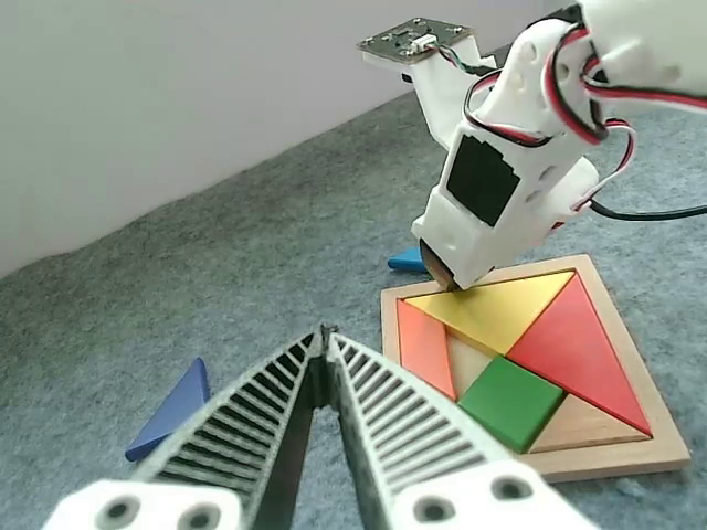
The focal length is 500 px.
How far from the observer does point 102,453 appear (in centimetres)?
28.2

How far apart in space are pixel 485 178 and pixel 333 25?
1.081 ft

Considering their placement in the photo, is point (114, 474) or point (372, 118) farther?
point (372, 118)

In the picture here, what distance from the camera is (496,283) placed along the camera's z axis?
284 millimetres

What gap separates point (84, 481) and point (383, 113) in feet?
1.267

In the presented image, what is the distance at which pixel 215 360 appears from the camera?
0.310 m

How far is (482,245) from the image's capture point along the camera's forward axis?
202 mm

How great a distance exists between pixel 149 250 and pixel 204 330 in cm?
12.7

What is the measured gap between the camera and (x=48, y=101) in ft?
1.271

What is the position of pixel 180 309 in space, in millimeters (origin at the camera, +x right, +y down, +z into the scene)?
(-122, 32, 354)

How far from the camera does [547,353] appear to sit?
0.797ft

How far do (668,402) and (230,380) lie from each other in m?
0.225

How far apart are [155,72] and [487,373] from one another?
0.350 m

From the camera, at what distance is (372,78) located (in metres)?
0.489

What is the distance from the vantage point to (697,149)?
0.335m

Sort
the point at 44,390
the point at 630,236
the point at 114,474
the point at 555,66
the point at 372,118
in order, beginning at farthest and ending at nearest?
the point at 372,118
the point at 44,390
the point at 630,236
the point at 114,474
the point at 555,66

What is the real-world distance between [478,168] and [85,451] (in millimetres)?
265

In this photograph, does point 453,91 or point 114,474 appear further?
point 114,474

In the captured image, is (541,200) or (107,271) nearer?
(541,200)

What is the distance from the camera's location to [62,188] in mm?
425

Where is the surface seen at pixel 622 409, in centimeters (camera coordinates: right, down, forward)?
(11.6, 6.2, 21.5)

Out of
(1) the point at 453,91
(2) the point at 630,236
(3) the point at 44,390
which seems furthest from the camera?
(3) the point at 44,390

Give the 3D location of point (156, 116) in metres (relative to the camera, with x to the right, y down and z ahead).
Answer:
(-0.167, -0.126, 0.426)
